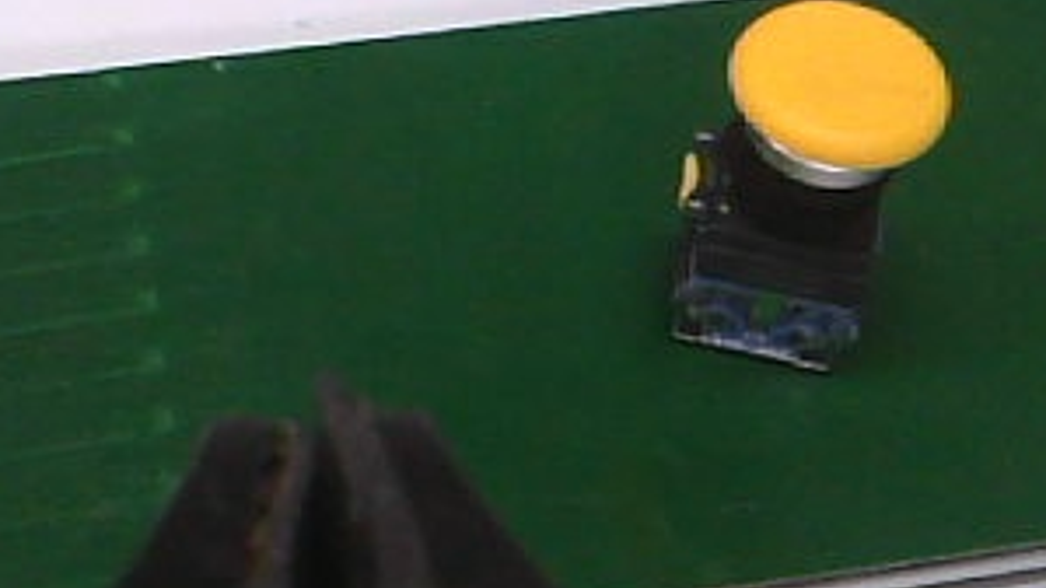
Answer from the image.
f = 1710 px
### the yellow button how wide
3.9 cm

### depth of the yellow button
32.1 cm

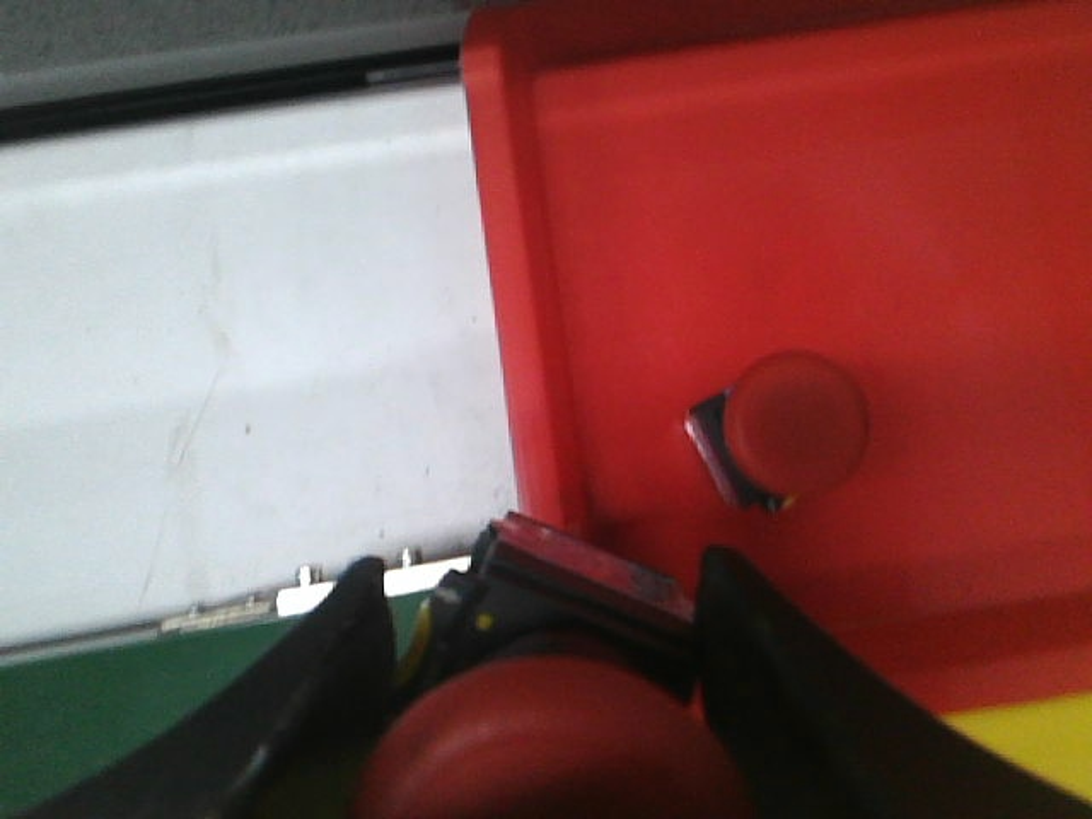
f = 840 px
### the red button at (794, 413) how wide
3.7 cm

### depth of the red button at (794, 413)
22.2 cm

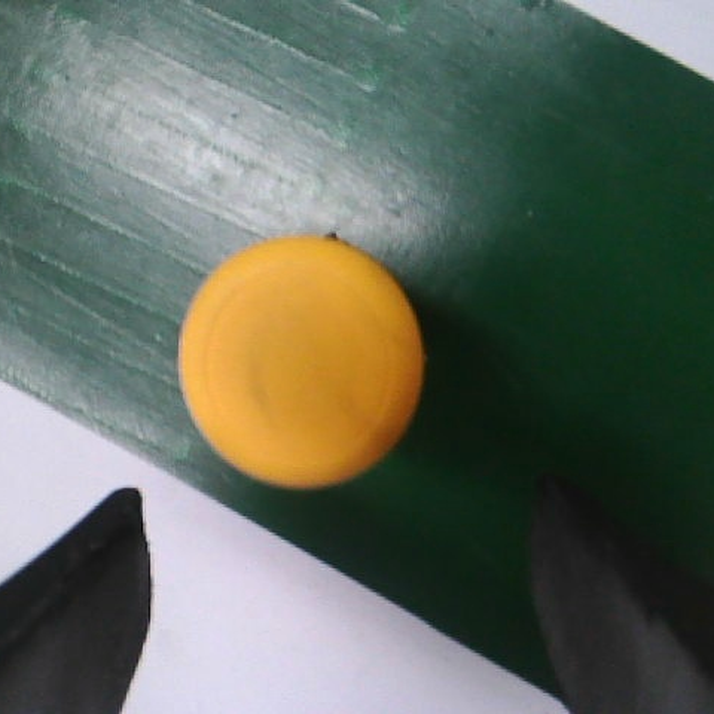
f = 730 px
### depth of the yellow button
12.4 cm

